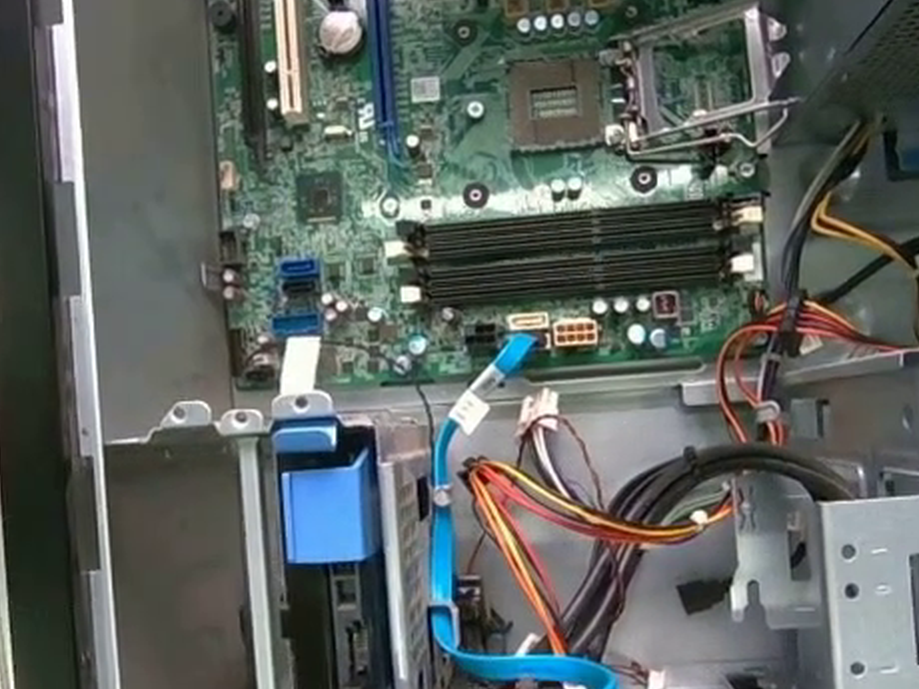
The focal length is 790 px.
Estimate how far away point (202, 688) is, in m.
0.314
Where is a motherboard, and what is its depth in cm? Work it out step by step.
Position in the image: (492, 134)
Edge pixels: (218, 158), (760, 158)
Apparent span = 760 - 218 = 542 px
Actual span ~ 24.5 cm
Distance from the camera = focal length * actual span / apparent span = 790 * 24.5 / 542 = 35.7 cm
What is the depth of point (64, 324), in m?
0.216
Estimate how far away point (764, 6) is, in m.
0.335
